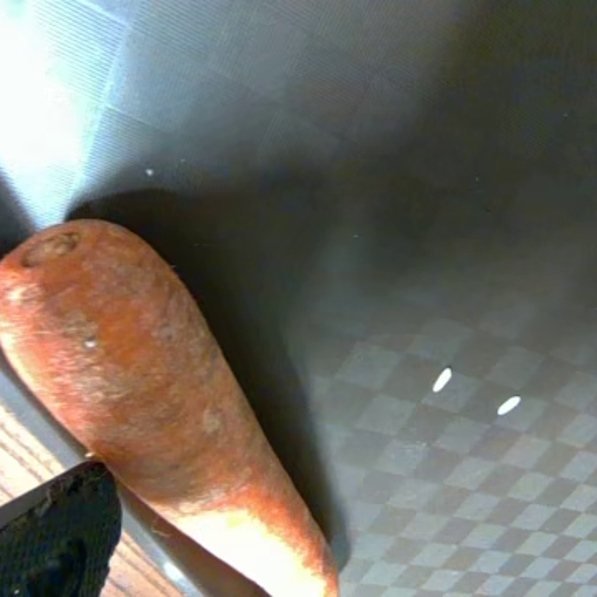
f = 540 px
In the tool frame, the up-or-down offset from the tool line to the carrot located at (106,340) is 3.3 centimeters up.
Measured sideways from the fingers, the position of the carrot is 3.7 centimeters to the left.
